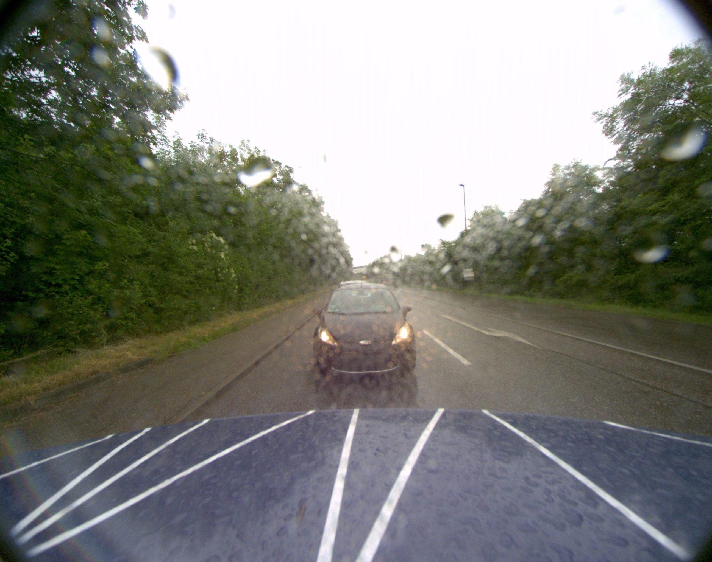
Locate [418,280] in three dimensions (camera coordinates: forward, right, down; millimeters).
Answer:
(44328, 10833, -602)

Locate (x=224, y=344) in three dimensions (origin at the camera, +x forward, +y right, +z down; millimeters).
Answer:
(7108, -3765, 1731)

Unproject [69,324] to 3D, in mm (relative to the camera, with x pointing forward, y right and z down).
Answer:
(4559, -5249, 745)

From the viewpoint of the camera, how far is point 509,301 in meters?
15.0

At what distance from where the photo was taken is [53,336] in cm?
439

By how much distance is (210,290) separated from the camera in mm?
9002

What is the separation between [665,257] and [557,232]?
675 centimetres

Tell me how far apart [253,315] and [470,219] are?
23.3 metres

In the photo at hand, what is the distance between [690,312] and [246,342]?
1376 cm

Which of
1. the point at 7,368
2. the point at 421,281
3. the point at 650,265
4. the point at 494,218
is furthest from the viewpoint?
the point at 421,281

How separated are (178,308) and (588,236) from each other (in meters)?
16.9

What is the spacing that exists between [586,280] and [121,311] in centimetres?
1726

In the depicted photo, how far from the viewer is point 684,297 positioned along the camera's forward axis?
8.41 m

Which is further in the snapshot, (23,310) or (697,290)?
(697,290)

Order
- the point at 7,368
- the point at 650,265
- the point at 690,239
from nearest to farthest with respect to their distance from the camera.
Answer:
the point at 7,368, the point at 690,239, the point at 650,265

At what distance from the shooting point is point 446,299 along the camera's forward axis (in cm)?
1747

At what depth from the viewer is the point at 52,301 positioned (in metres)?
4.58

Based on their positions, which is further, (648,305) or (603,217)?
(603,217)

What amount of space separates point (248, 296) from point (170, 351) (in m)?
5.90

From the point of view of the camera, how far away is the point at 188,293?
791cm

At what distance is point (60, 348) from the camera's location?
14.9 ft

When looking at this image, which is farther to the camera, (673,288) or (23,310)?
(673,288)

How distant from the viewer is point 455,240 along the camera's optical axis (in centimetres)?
2891
